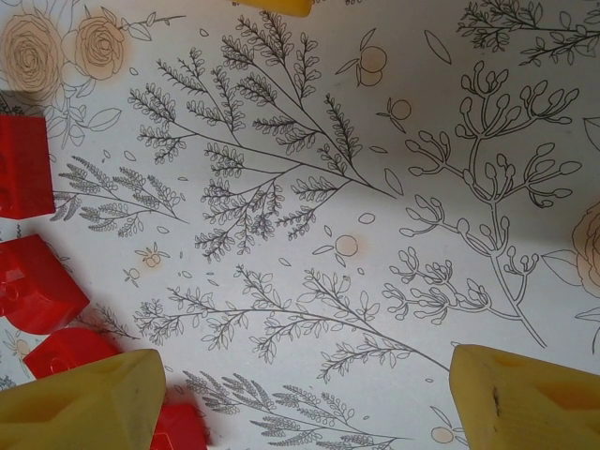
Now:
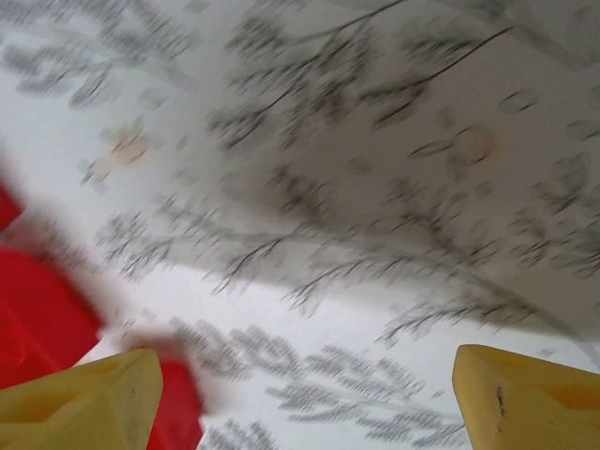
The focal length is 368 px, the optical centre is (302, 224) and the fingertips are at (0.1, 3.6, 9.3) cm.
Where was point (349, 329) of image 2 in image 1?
[297, 371]
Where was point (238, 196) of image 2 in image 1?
[216, 285]
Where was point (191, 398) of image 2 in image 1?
[200, 431]
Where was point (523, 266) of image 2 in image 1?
[397, 320]
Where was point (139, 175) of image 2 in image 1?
[157, 276]
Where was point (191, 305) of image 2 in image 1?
[195, 359]
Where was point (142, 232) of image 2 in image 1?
[161, 311]
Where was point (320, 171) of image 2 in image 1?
[262, 266]
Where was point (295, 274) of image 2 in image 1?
[258, 333]
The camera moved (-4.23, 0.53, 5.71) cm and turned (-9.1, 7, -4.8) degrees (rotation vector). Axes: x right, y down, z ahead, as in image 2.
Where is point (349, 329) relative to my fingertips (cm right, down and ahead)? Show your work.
Same point in image 1: (297, 371)
Lens distortion: small
With the camera's turn undone = (297, 371) rotated by (9.1, -7, 4.8) degrees = (244, 305)
Shift in x = 244 - 349 = -105 px
Pixels from centre = 244 - 302 = -58 px
Depth = (focal length * move right - pixels from centre * move ahead) / shift = (368 * (-4.23) - (-58) * 5.71) / (-105) = (-1556.64 - (-331.18)) / (-105) = -1225.46 / (-105) = 11.7 cm
Right of the camera = (x - centre x) * depth / focal length = (349 - 302) * 11.7 / 368 = 1.5 cm
Down from the camera = (y - centre y) * depth / focal length = (329 - 224) * 11.7 / 368 = 3.3 cm
From the fingertips = (right, down, depth) - fingertips = (1.5, 3.3, 11.7) - (0.1, 3.6, 9.3) = (1.4, -0.3, 2.4) cm
Would the fingertips close on that exact spot? no
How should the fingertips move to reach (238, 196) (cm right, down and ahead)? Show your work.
Same point in image 1: (216, 285)
Lens distortion: small
With the camera's turn undone = (216, 285) rotated by (9.1, -7, 4.8) degrees = (166, 218)
Shift in x = 166 - 238 = -72 px
Pixels from centre = 166 - 302 = -136 px
Depth = (focal length * move right - pixels from centre * move ahead) / shift = (368 * (-4.23) - (-136) * 5.71) / (-72) = (-1556.64 - (-776.56)) / (-72) = -780.08 / (-72) = 10.8 cm
Right of the camera = (x - centre x) * depth / focal length = (238 - 302) * 10.8 / 368 = -1.9 cm
Down from the camera = (y - centre y) * depth / focal length = (196 - 224) * 10.8 / 368 = -0.8 cm
From the fingertips = (right, down, depth) - fingertips = (-1.9, -0.8, 10.8) - (0.1, 3.6, 9.3) = (-2.0, -4.4, 1.5) cm
Would the fingertips close on that exact spot? no
